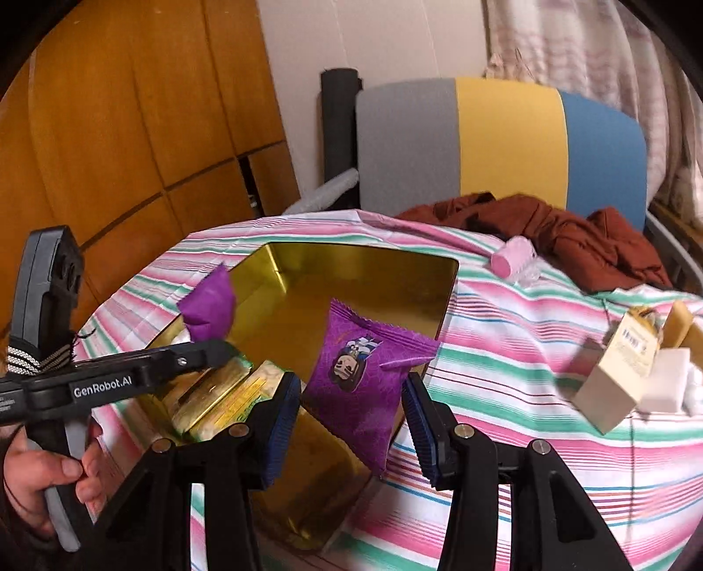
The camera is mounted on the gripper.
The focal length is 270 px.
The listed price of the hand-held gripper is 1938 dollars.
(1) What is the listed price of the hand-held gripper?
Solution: 1938 dollars.
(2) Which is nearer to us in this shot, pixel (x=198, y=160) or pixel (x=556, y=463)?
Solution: pixel (x=556, y=463)
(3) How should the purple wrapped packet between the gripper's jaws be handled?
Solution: It should be held with gentle, even pressure so that its contents are not crushed and the wrapper does not tear.
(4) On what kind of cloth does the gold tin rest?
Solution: On a striped tablecloth.
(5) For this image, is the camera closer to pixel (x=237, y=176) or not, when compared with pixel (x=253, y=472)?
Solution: No.
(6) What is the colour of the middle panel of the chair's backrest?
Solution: The middle panel of the backrest is yellow.
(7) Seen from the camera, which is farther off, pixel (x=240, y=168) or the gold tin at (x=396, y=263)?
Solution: pixel (x=240, y=168)
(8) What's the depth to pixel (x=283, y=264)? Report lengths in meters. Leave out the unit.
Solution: 0.392
